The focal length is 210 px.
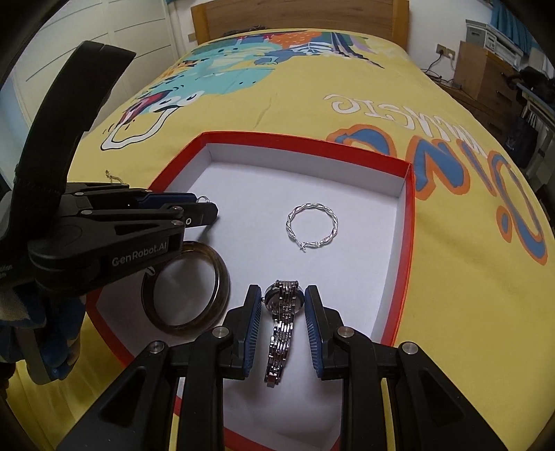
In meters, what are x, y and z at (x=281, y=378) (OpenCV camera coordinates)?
(-0.001, 0.085, 0.108)

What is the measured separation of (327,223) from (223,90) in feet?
1.314

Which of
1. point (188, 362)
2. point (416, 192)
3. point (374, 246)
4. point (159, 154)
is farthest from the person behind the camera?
point (159, 154)

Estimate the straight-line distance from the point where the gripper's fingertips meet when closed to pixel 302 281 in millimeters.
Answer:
17

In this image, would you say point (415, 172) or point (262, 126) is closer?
point (415, 172)

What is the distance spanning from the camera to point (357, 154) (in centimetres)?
15.3

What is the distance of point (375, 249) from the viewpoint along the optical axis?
0.146m

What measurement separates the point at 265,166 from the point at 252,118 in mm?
120

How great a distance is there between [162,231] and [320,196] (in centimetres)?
12.6

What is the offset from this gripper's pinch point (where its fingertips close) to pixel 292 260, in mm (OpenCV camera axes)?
(6, -20, 19)

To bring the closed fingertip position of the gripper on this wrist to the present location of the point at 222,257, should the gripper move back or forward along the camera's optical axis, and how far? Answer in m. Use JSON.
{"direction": "forward", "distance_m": 0.025}

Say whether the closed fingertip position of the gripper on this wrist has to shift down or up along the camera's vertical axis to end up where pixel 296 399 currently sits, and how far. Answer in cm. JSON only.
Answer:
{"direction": "down", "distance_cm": 6.0}

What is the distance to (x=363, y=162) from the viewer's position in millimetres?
155

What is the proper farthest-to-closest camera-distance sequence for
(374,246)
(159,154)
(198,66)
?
(198,66) → (159,154) → (374,246)

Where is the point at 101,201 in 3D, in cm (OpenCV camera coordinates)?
(-12.6, -2.5, 10.8)

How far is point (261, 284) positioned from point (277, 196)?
0.077 m

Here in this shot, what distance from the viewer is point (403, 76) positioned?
0.476 metres

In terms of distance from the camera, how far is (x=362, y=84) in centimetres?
36.5

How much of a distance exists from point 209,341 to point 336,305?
0.087 metres

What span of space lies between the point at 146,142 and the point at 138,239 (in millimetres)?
303

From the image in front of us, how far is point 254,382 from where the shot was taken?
0.108 metres

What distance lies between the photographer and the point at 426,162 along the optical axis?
0.622 feet

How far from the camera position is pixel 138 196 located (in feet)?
0.447

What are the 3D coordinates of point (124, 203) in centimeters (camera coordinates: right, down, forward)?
(-11.9, -2.6, 12.7)

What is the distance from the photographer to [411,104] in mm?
308

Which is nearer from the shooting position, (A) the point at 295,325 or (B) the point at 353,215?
(A) the point at 295,325

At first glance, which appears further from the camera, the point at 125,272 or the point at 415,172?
the point at 415,172
